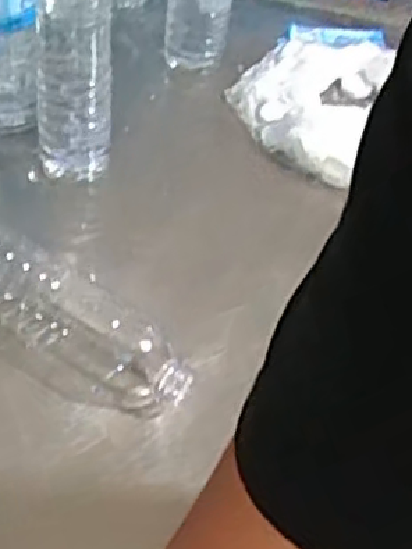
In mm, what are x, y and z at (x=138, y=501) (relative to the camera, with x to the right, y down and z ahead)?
(-42, 140, 556)

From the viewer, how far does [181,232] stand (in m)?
0.750

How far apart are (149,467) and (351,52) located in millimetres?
521

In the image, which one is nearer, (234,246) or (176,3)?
(234,246)

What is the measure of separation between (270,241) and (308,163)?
10.0 centimetres

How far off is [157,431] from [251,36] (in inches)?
26.91

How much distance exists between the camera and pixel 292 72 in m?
0.890

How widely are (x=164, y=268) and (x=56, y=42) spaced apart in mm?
193

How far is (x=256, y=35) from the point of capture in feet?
3.744

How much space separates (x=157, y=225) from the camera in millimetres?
757

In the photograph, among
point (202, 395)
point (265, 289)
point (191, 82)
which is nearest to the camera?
point (202, 395)

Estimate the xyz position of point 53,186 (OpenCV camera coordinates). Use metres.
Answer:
(-0.132, -0.076, 0.768)

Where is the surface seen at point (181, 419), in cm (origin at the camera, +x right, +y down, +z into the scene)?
(-1.7, 9.6, 60.1)

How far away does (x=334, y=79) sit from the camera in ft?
2.977

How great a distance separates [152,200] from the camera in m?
0.786

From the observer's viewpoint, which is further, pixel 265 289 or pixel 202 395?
pixel 265 289

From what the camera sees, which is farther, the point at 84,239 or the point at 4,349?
the point at 84,239

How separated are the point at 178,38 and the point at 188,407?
1.453ft

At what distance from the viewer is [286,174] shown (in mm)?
818

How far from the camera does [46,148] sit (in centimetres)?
77.0

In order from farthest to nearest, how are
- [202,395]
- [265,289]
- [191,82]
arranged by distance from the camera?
1. [191,82]
2. [265,289]
3. [202,395]

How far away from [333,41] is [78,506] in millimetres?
602

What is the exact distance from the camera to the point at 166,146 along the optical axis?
862 mm
